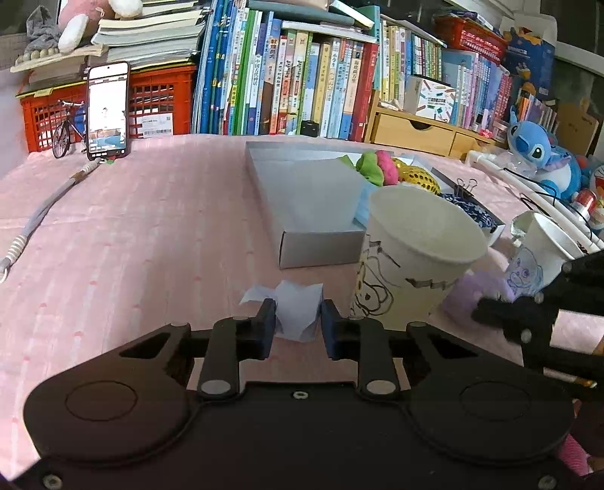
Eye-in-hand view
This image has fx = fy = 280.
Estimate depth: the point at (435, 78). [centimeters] roughly 58.7 centimetres
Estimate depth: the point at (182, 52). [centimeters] roughly 35.3 centimetres
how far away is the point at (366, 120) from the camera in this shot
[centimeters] roughly 56.6 centimetres
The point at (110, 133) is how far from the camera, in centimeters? roughly 35.6 centimetres
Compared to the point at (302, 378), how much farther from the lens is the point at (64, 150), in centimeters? roughly 20.7 centimetres
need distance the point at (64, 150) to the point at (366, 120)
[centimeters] roughly 61.5 centimetres
